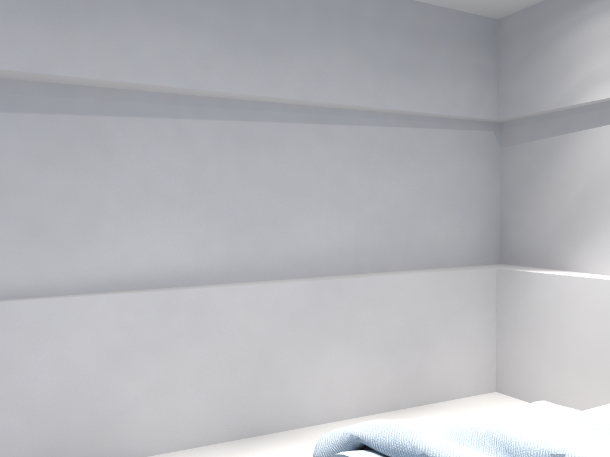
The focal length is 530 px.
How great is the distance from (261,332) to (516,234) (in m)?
2.12

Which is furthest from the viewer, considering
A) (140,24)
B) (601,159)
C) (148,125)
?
(601,159)

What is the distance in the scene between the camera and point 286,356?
3180mm

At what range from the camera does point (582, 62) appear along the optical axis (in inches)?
133

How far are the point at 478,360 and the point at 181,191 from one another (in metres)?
2.38

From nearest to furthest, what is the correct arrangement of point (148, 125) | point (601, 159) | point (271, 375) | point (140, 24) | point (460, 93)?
point (140, 24)
point (148, 125)
point (271, 375)
point (601, 159)
point (460, 93)

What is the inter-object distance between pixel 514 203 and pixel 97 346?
120 inches

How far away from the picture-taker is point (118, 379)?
2.80 meters

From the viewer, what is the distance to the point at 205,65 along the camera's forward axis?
2907 millimetres

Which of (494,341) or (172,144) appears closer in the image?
(172,144)

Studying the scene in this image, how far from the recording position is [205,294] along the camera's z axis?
298 cm

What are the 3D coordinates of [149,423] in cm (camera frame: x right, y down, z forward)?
(-85, 106, 287)

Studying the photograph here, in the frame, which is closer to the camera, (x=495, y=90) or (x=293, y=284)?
(x=293, y=284)

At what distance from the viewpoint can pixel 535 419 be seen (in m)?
2.16

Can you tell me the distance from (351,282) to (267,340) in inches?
25.6

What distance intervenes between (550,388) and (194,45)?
308 cm

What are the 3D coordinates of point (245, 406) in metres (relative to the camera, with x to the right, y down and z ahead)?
(-0.35, 1.04, 3.09)

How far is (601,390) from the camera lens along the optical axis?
3.20m

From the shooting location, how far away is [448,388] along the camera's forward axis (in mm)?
3668

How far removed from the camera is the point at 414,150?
147 inches

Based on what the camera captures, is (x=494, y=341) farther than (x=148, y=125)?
Yes

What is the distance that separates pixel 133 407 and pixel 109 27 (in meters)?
1.99

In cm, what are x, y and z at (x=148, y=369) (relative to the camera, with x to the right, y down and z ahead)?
(-85, 76, 286)
